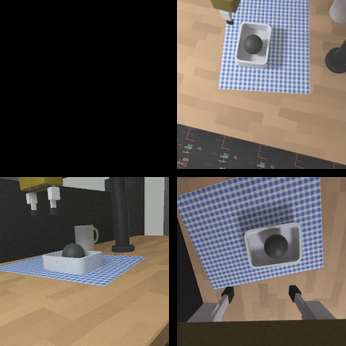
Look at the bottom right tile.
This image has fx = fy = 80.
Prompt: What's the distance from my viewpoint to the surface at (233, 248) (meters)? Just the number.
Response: 0.245

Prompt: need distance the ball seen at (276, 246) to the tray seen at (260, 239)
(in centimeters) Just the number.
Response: 7.6

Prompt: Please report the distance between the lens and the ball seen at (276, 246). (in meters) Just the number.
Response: 0.176

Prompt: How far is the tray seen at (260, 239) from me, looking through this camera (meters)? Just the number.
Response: 0.234

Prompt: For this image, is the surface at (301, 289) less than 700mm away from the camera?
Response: yes

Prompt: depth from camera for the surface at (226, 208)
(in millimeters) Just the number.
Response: 217

